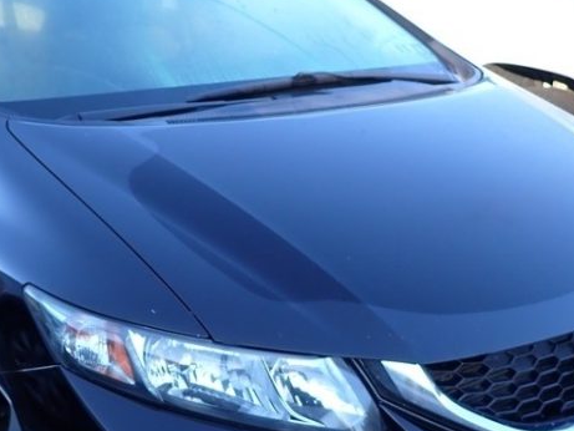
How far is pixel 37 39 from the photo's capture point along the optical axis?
262cm

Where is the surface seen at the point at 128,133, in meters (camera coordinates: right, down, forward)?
(-0.39, -0.20, 2.29)

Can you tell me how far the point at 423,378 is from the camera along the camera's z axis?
1.71 meters

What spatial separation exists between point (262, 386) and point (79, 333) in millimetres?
374

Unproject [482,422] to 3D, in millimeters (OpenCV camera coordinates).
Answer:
(362, 385, 1730)

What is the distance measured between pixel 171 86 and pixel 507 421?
53.1 inches

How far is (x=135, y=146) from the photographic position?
2227 millimetres

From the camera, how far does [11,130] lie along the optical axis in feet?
7.32

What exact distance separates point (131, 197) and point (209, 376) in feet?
1.64

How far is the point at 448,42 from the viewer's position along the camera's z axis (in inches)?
198

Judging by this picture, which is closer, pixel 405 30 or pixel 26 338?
pixel 26 338

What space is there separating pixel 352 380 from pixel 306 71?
4.44 ft

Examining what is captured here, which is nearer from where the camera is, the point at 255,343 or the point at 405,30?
the point at 255,343

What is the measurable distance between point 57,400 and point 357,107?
4.10 feet

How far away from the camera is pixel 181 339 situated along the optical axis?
67.2 inches

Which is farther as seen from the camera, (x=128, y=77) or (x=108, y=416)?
(x=128, y=77)

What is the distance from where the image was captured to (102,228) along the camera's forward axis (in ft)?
6.25

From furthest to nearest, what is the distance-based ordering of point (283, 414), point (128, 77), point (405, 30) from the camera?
point (405, 30)
point (128, 77)
point (283, 414)

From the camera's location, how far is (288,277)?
182 centimetres

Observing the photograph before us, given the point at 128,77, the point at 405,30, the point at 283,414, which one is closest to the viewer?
the point at 283,414

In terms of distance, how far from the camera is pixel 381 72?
116 inches

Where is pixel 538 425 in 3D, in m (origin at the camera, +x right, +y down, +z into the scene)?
(0.48, 0.40, 1.79)

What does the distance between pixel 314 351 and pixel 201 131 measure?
0.85m
